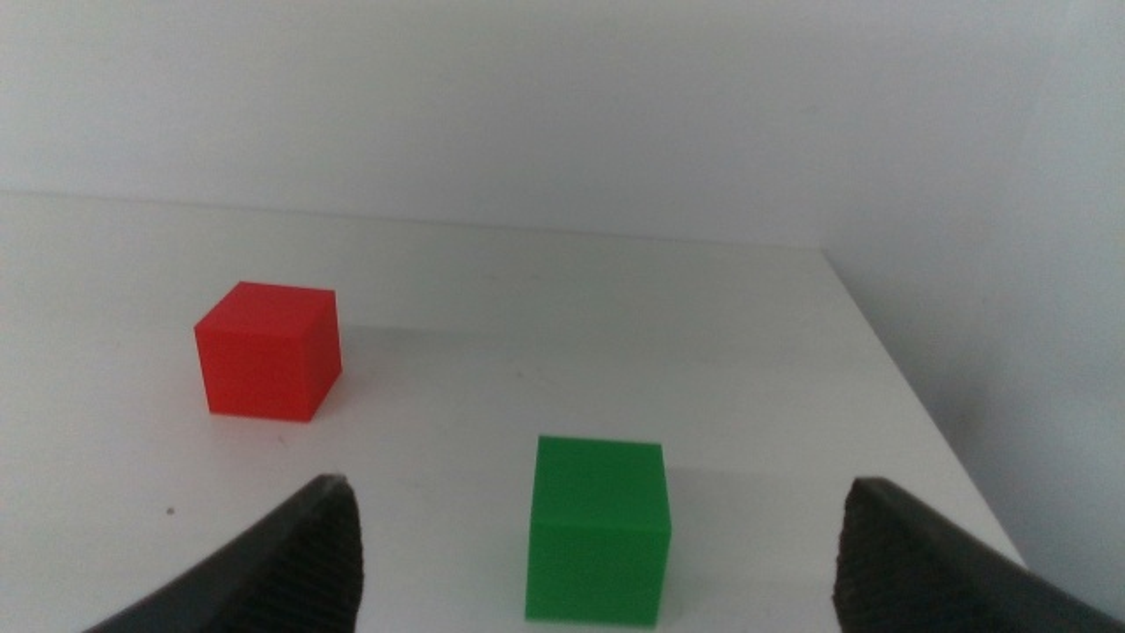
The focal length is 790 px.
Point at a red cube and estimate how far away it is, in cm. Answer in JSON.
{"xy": [268, 333], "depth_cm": 37.7}
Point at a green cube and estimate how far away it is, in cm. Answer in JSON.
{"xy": [600, 498], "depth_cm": 28.9}
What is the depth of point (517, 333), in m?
0.495
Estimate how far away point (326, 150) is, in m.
0.617
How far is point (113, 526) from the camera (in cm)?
32.9
